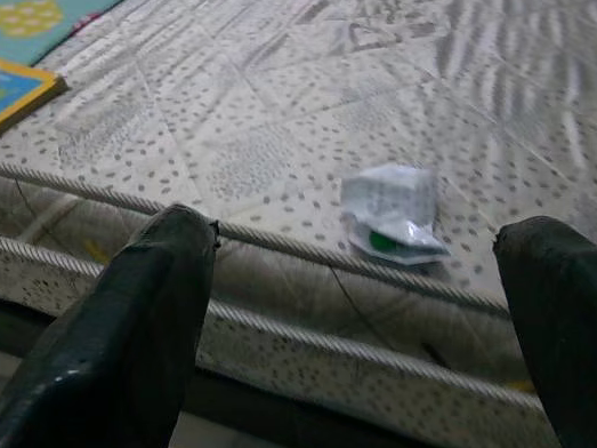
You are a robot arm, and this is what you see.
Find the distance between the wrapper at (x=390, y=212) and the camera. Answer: Its depth is about 34.7 cm.
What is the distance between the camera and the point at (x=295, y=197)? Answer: Looks like 39.0 cm.
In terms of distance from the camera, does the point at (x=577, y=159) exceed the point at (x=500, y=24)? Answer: no
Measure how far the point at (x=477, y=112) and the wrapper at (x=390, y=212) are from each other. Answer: Just about 19.6 cm.
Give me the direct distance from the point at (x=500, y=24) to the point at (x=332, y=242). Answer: Around 45.0 cm, point to point.
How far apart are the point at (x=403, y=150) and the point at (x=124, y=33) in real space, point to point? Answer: Approximately 40.3 cm.
